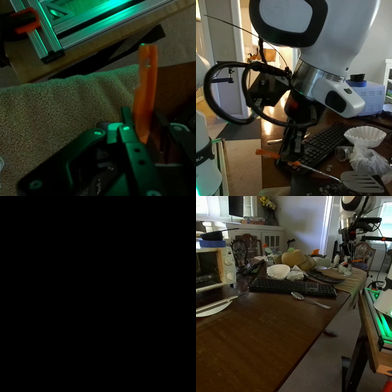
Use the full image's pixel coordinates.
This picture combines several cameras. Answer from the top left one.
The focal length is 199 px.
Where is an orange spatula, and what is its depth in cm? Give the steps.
Location: (147, 73)
Opposite edges: (134, 92), (155, 94)
Apparent size = sqrt((155 - 134)^2 + (94 - 92)^2) = 21 px
Physical size ≈ 1.6 cm
Distance = focal length * physical size / apparent size = 199 * 1.6 / 21 = 15.2 cm
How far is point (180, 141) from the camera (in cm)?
10.7
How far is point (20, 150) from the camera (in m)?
0.28
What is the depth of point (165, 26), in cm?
113.4
